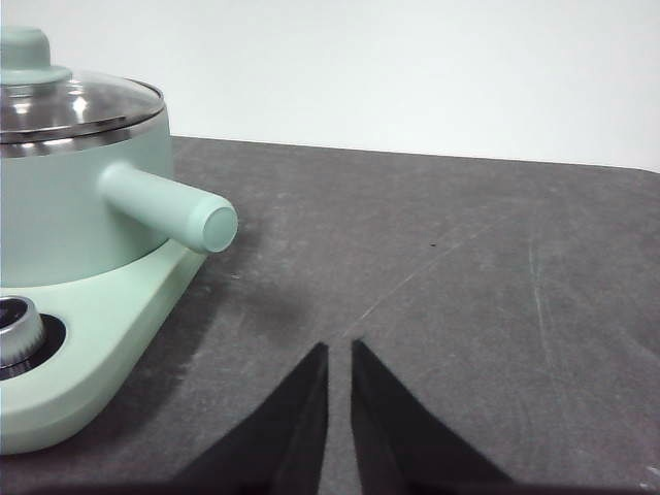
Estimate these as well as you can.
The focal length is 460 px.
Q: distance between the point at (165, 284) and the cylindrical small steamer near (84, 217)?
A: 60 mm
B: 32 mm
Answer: A
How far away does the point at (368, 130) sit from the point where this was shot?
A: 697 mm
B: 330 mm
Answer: A
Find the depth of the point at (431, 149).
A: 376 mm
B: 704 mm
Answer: B
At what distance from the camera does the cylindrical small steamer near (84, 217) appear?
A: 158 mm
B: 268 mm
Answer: B
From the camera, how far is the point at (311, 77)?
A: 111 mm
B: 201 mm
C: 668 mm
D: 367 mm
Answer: C
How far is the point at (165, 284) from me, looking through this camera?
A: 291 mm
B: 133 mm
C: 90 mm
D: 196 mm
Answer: A
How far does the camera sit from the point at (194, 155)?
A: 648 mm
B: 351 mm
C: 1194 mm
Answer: A
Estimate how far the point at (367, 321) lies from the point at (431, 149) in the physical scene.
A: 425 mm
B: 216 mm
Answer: A
